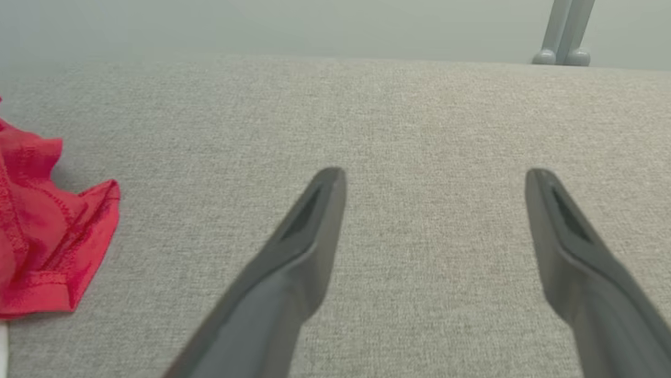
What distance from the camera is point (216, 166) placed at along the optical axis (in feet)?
0.92

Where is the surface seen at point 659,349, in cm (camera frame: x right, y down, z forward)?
(4.6, 2.3, 5.8)

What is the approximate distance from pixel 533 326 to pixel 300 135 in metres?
0.18

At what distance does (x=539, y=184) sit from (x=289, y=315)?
0.06 meters

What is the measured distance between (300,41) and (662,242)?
1.952 ft

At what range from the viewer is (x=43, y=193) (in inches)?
8.97

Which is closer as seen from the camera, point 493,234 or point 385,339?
point 385,339

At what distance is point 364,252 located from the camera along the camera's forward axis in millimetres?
225

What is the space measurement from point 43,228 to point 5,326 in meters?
0.04

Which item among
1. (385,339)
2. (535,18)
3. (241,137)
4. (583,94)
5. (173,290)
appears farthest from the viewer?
(535,18)

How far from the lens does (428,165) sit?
269 millimetres

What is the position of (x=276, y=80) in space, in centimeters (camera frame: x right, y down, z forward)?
(-4.6, -8.6, 36.2)

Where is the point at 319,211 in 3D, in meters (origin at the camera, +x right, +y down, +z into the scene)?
(-0.003, 0.004, 0.092)

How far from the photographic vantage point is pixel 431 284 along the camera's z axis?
0.21m

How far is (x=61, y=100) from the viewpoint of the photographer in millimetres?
352

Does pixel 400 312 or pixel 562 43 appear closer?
pixel 400 312

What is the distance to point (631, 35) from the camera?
653mm

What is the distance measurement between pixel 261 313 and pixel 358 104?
0.876 feet

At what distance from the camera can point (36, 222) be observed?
0.22 m

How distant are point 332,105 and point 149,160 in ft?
0.40

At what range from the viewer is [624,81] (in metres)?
0.36

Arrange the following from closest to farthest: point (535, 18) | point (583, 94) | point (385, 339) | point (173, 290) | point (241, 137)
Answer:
point (385, 339)
point (173, 290)
point (241, 137)
point (583, 94)
point (535, 18)
